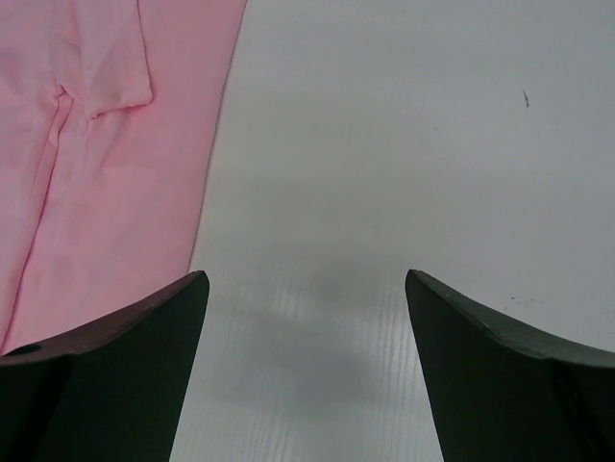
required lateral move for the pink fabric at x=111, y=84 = Left
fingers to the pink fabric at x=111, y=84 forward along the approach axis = 0.175 m
